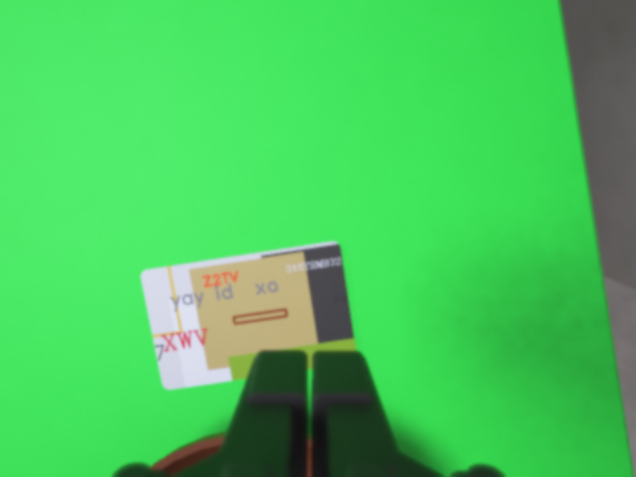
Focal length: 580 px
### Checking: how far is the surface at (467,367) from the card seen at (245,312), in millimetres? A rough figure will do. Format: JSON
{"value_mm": 99}

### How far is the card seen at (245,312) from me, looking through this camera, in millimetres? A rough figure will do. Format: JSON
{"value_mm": 249}

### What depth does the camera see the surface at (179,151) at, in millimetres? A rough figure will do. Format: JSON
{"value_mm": 240}

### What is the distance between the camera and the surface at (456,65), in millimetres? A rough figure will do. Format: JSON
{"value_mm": 235}

